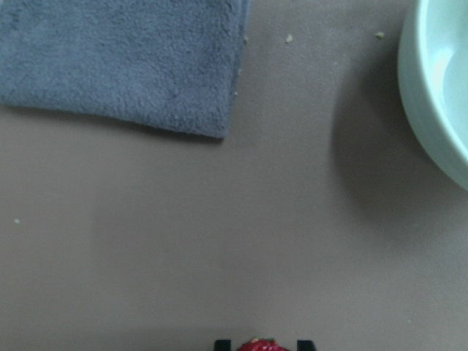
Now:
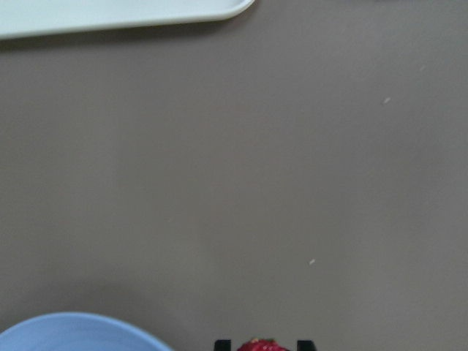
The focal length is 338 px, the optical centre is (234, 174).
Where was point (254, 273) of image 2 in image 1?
out of view
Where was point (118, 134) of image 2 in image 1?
out of view
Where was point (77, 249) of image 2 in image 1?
out of view
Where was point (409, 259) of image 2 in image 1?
out of view
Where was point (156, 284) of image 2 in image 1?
out of view
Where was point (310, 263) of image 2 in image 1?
out of view
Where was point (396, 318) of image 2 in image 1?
out of view
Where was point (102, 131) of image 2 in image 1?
out of view
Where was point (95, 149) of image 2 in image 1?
out of view
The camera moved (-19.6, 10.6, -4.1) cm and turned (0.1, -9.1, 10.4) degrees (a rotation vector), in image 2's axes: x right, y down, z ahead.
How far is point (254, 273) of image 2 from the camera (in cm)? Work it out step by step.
Match in image 1: out of view, so can't triangulate
Depth by eye ≈ 23.9 cm
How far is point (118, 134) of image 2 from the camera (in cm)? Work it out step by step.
Match in image 1: out of view, so can't triangulate
Depth by eye ≈ 26.2 cm
